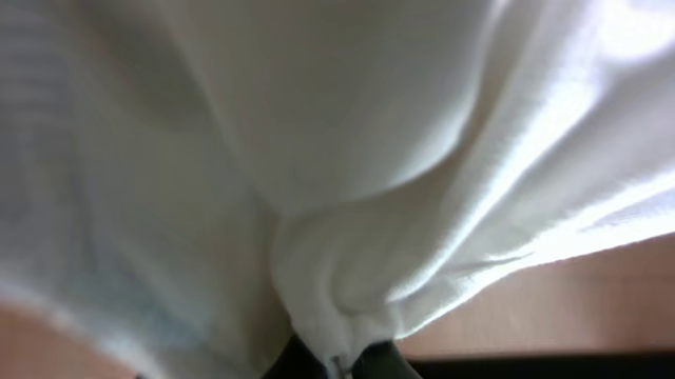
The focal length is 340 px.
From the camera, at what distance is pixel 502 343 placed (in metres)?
0.220

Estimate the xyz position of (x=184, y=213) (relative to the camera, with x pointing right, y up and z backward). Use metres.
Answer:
(-0.055, -0.008, -0.119)

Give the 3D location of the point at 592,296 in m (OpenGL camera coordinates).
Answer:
(0.115, -0.049, -0.154)

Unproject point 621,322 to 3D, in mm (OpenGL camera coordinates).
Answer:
(148, -70, -178)

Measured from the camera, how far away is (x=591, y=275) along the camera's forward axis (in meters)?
0.138

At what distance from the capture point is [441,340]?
0.724 feet

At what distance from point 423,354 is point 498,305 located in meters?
0.107

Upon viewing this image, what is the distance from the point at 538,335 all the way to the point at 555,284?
7.9 centimetres

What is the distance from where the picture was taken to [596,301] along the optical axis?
6.24 inches

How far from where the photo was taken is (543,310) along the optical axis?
0.171 m

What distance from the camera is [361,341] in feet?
0.217

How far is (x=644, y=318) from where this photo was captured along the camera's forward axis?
6.79 inches

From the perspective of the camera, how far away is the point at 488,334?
20.5 cm

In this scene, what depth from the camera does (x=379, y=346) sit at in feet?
0.208

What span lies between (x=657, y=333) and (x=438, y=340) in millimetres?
119
